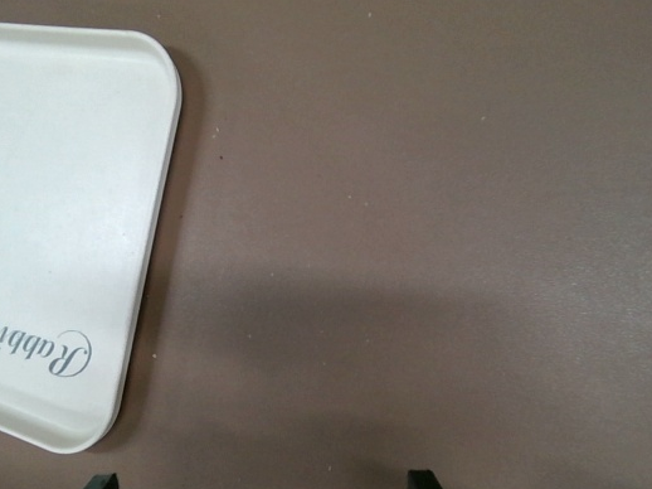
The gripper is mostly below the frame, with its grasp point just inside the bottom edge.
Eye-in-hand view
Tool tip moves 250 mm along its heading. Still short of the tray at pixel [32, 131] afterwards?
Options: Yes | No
No
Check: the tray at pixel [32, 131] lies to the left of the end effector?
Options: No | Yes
Yes
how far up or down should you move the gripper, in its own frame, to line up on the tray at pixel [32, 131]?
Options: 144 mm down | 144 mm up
144 mm up
